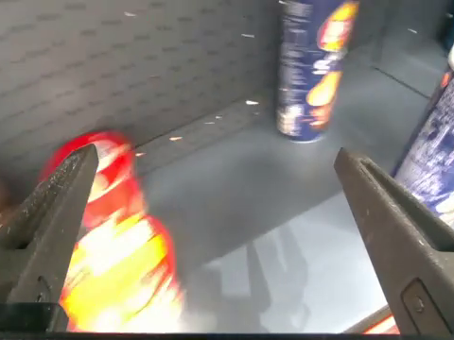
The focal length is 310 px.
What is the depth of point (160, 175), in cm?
44.9
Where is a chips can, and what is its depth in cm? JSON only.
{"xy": [445, 169], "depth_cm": 24.6}
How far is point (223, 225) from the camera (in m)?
0.38
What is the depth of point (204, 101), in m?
0.42
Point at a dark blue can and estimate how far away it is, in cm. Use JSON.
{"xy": [317, 20], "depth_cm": 30.7}
